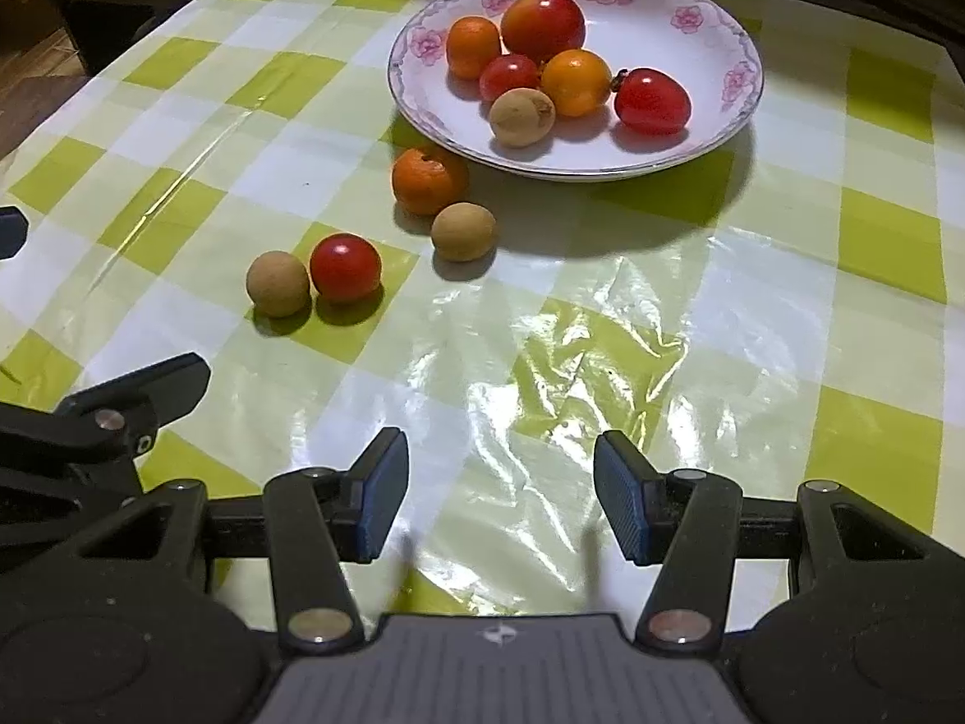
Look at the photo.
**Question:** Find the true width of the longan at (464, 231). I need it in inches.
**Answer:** 1.0 inches.

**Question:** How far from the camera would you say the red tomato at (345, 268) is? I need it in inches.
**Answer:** 9.0 inches.

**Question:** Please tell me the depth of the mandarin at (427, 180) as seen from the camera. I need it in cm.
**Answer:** 24.8 centimeters.

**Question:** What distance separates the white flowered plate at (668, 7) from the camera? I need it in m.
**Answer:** 0.310 meters.

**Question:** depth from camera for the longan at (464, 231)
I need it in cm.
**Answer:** 23.7 centimeters.

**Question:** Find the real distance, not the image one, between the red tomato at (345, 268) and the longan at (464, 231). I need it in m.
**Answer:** 0.048 meters.

